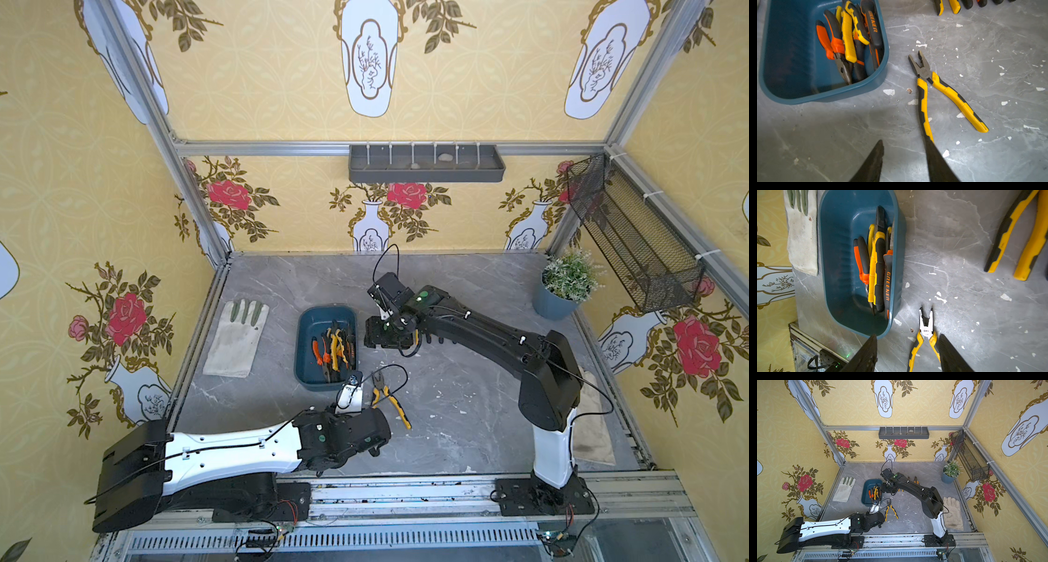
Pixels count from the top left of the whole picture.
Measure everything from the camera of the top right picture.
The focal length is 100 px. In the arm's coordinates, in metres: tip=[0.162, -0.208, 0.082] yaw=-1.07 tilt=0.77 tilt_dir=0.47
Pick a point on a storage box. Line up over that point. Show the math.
Storage box: at (823, 96)
Where the gripper would land: (902, 135)
Gap right in the picture ≈ -0.089 m
Gap up in the picture ≈ 0.045 m
Picture right, in the arm's axes = (cos(yaw), sin(yaw)) = (cos(-1.07), sin(-1.07)) = (0.480, -0.877)
Picture up, in the arm's axes = (-sin(yaw), cos(yaw)) = (0.877, 0.480)
Move = gap right * picture right + gap up * picture up = -0.089 * (0.480, -0.877) + 0.045 * (0.877, 0.480) = (-0.003, 0.100) m
Target = tip + move = (0.162, -0.208) + (-0.003, 0.100) = (0.159, -0.108) m
Distance to move = sqrt((-0.003)^2 + 0.100^2) = 0.100 m
Already lined up (within 0.02 m)? 0.100 >= 0.02, so no
